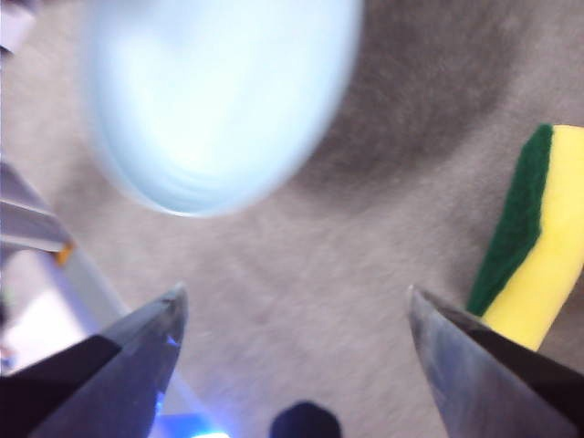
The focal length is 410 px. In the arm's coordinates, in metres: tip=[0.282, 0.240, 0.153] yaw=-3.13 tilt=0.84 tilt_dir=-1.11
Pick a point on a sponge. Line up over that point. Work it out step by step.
Sponge: at (535, 246)
Spot straight below the gripper: (399, 336)
Offset right in the picture ≈ 0.076 m
Offset up in the picture ≈ 0.029 m
Picture right, in the arm's axes = (cos(yaw), sin(yaw)) = (cos(-3.13), sin(-3.13)) = (-1.000, -0.012)
Picture up, in the arm's axes = (-sin(yaw), cos(yaw)) = (0.012, -1.000)
Move = offset right × picture right + offset up × picture up = 0.076 × (-1.000, -0.012) + 0.029 × (0.012, -1.000) = (-0.076, -0.030) m
Target = tip + move = (0.282, 0.240) + (-0.076, -0.030) = (0.206, 0.210) m
Length of the move = √((-0.076)² + (-0.030)²) = 0.082 m
Lined up to begin with (within 0.02 m)? 0.082 ≥ 0.02, so no
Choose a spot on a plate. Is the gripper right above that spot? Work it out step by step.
Plate: at (219, 100)
Spot straight below the gripper: (399, 336)
Offset right in the picture ≈ -0.071 m
Offset up in the picture ≈ 0.124 m
Picture right, in the arm's axes = (cos(yaw), sin(yaw)) = (cos(-3.13), sin(-3.13)) = (-1.000, -0.012)
Picture up, in the arm's axes = (-sin(yaw), cos(yaw)) = (0.012, -1.000)
Move = offset right × picture right + offset up × picture up = -0.071 × (-1.000, -0.012) + 0.124 × (0.012, -1.000) = (0.072, -0.123) m
Target = tip + move = (0.282, 0.240) + (0.072, -0.123) = (0.354, 0.117) m
Length of the move = √(0.072² + (-0.123)²) = 0.143 m
Lined up (within 0.02 m)? 0.143 ≥ 0.02, so no
